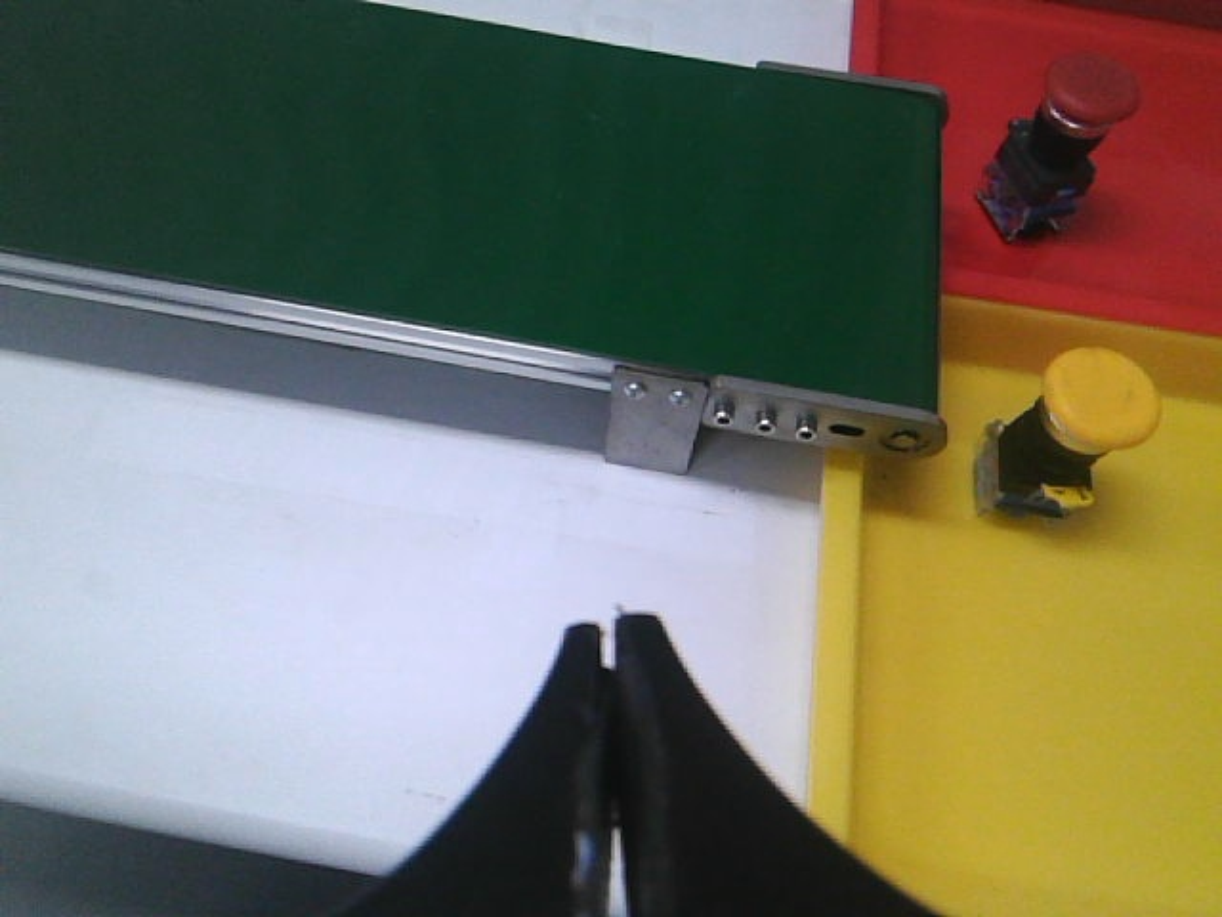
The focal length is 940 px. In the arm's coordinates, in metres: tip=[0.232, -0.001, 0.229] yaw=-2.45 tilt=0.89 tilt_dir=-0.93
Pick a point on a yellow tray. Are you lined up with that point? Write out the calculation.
Yellow tray: at (1016, 753)
Spot straight below the gripper: (588, 877)
Gap right in the image: about 0.149 m
Gap up in the image: about 0.037 m
Image right, in the arm's axes = (cos(yaw), sin(yaw)) = (cos(-2.45), sin(-2.45)) = (-0.770, -0.638)
Image up, in the arm's axes = (-sin(yaw), cos(yaw)) = (0.638, -0.770)
Move = gap right * image right + gap up * image up = 0.149 * (-0.770, -0.638) + 0.037 * (0.638, -0.770) = (-0.091, -0.124) m
Target = tip + move = (0.232, -0.001) + (-0.091, -0.124) = (0.141, -0.125) m
Length of the move = sqrt((-0.091)^2 + (-0.124)^2) = 0.154 m
Lined up (within 0.02 m)? 0.154 >= 0.02, so no
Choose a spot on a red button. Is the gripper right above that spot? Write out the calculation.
Red button: at (1093, 90)
Spot straight below the gripper: (588, 877)
Gap right in the image: about 0.200 m
Gap up in the image: about 0.275 m
Image right, in the arm's axes = (cos(yaw), sin(yaw)) = (cos(-2.45), sin(-2.45)) = (-0.770, -0.638)
Image up, in the arm's axes = (-sin(yaw), cos(yaw)) = (0.638, -0.770)
Move = gap right * image right + gap up * image up = 0.200 * (-0.770, -0.638) + 0.275 * (0.638, -0.770) = (0.021, -0.339) m
Target = tip + move = (0.232, -0.001) + (0.021, -0.339) = (0.253, -0.340) m
Length of the move = sqrt(0.021^2 + (-0.339)^2) = 0.340 m
Lined up (within 0.02 m)? 0.340 >= 0.02, so no
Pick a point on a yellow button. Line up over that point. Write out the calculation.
Yellow button: at (1100, 400)
Spot straight below the gripper: (588, 877)
Gap right in the image: about 0.168 m
Gap up in the image: about 0.134 m
Image right, in the arm's axes = (cos(yaw), sin(yaw)) = (cos(-2.45), sin(-2.45)) = (-0.770, -0.638)
Image up, in the arm's axes = (-sin(yaw), cos(yaw)) = (0.638, -0.770)
Move = gap right * image right + gap up * image up = 0.168 * (-0.770, -0.638) + 0.134 * (0.638, -0.770) = (-0.044, -0.210) m
Target = tip + move = (0.232, -0.001) + (-0.044, -0.210) = (0.188, -0.211) m
Length of the move = sqrt((-0.044)^2 + (-0.210)^2) = 0.215 m
Lined up to begin with (within 0.02 m)? 0.215 >= 0.02, so no
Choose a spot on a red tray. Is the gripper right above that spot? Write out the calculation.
Red tray: at (1138, 253)
Spot straight below the gripper: (588, 877)
Gap right in the image: about 0.256 m
Gap up in the image: about 0.259 m
Image right, in the arm's axes = (cos(yaw), sin(yaw)) = (cos(-2.45), sin(-2.45)) = (-0.770, -0.638)
Image up, in the arm's axes = (-sin(yaw), cos(yaw)) = (0.638, -0.770)
Move = gap right * image right + gap up * image up = 0.256 * (-0.770, -0.638) + 0.259 * (0.638, -0.770) = (-0.032, -0.363) m
Target = tip + move = (0.232, -0.001) + (-0.032, -0.363) = (0.200, -0.364) m
Length of the move = sqrt((-0.032)^2 + (-0.363)^2) = 0.364 m
Lined up (within 0.02 m)? 0.364 >= 0.02, so no
